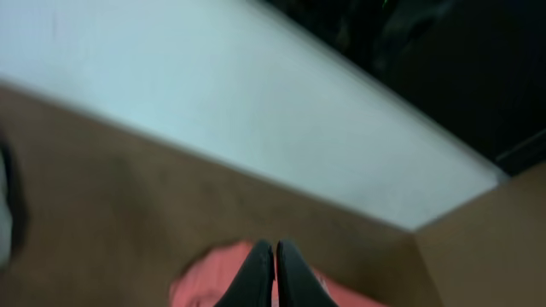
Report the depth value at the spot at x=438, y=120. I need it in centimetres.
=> 78.2
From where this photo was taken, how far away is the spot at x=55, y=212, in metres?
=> 0.451
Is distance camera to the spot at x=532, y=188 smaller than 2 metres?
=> Yes.
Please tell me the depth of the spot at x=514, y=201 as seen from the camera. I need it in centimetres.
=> 87.2
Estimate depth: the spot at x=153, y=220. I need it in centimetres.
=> 53.8
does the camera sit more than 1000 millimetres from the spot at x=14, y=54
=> No.
